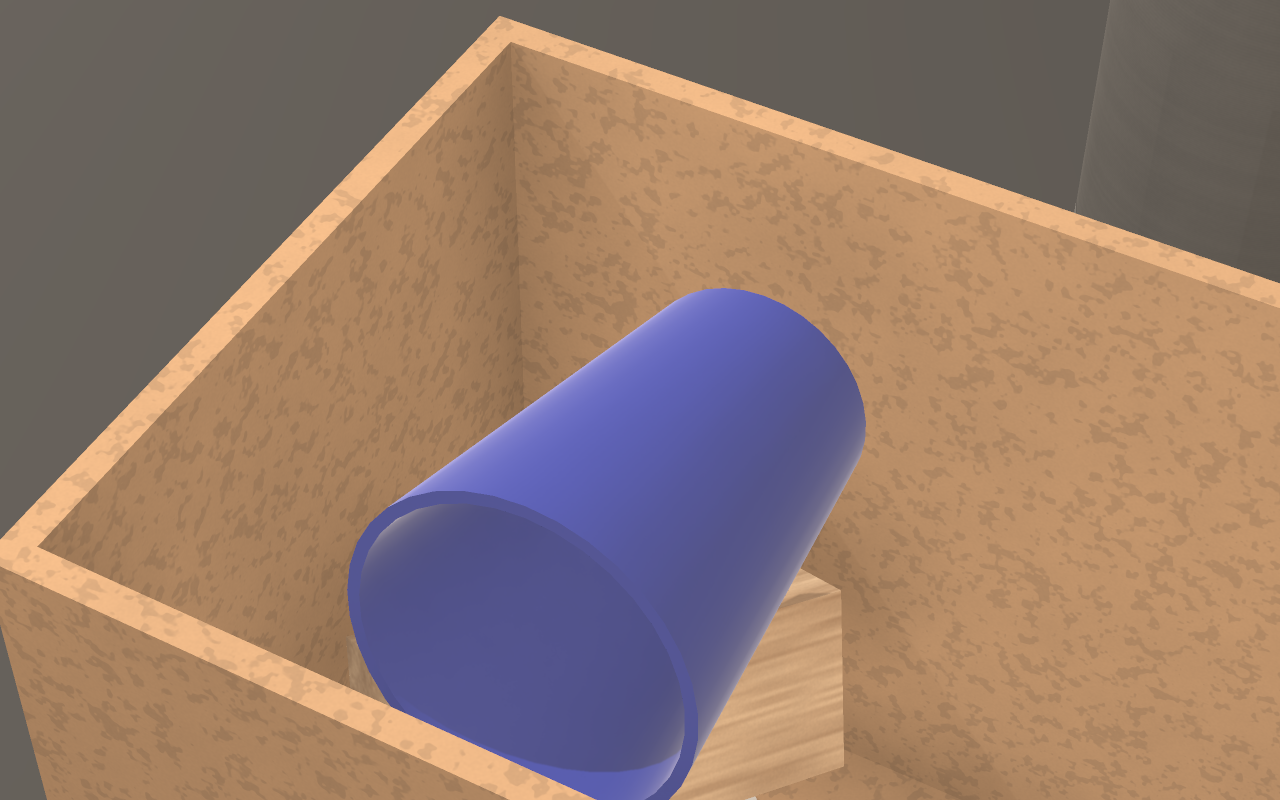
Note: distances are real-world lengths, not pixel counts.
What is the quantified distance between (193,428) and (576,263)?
0.145 metres

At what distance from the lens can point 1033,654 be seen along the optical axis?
678 millimetres

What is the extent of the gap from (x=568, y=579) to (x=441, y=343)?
0.292 ft

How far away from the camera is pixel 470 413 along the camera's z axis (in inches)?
26.94

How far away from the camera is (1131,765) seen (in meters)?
0.688

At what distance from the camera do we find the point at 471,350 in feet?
2.199

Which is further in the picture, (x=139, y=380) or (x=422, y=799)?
(x=139, y=380)

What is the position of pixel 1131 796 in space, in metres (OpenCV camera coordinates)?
(0.132, 0.107, 0.696)

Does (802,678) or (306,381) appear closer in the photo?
(306,381)

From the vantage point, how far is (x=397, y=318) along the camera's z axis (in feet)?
2.046

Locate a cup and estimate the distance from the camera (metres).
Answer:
[657, 499], 0.519 metres

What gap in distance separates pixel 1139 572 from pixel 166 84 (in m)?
0.470

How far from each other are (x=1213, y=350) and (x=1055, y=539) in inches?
3.31

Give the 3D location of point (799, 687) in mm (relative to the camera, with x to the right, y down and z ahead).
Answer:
(40, 73, 653)

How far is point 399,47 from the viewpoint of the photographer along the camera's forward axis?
3.212 ft

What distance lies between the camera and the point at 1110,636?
0.658 metres

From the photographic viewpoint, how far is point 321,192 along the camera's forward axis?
92.0 centimetres

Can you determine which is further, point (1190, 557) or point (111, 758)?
point (1190, 557)
